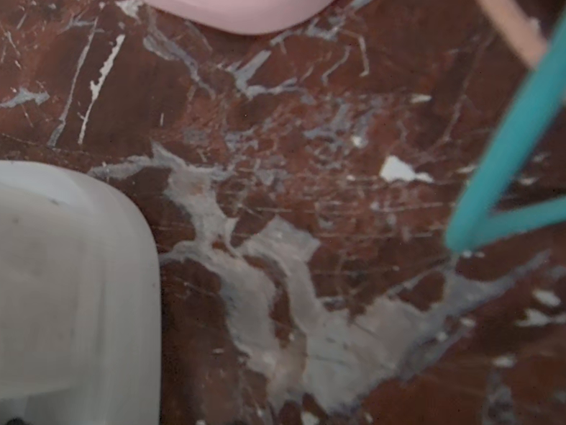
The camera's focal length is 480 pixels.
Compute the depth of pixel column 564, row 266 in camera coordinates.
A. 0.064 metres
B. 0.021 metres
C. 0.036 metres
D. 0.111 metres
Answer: D
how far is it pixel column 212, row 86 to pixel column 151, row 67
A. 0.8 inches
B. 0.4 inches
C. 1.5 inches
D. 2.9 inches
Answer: A
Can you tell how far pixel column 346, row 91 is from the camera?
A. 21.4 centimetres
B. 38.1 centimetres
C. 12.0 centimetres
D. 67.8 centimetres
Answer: C
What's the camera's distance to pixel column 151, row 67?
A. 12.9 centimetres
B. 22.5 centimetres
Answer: A
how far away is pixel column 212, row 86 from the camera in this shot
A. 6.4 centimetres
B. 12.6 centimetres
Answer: B
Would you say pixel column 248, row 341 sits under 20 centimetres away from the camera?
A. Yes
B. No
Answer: A
